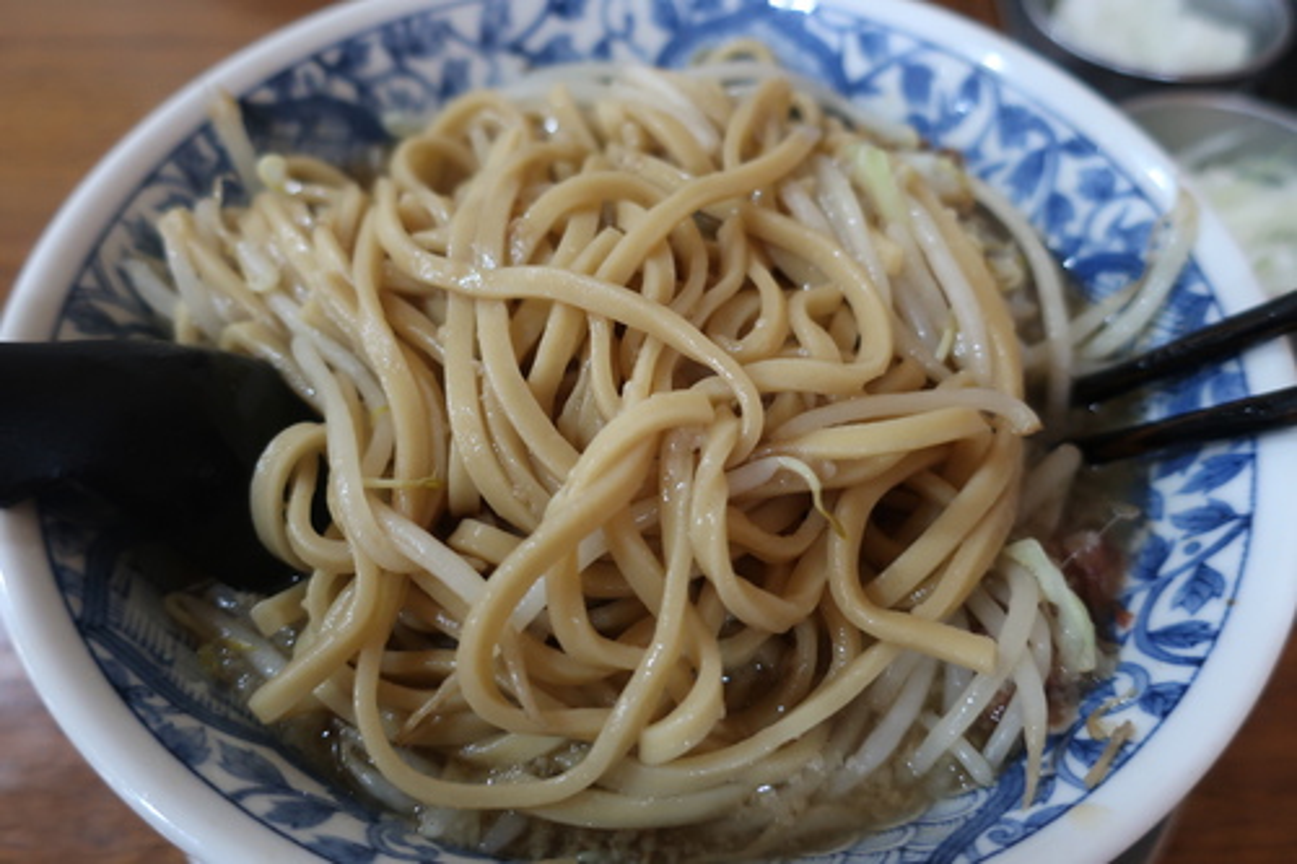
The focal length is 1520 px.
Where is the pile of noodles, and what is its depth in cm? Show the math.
Pixel: (647, 468)
Endpoints: (141, 265), (1090, 662)
Size in pixels = √((1090 - 141)² + (662 - 265)²) = 1029 px
True size ≈ 16.0 cm
Distance from the camera = focal length × true size / size in pixels = 1520 × 16.0 / 1029 = 23.6 cm
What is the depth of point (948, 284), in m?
0.259
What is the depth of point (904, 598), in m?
0.237
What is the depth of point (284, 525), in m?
0.239
